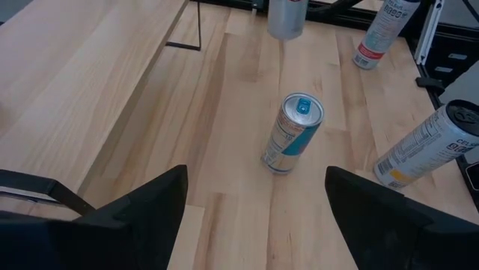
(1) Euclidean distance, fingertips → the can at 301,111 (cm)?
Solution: 19.8 cm
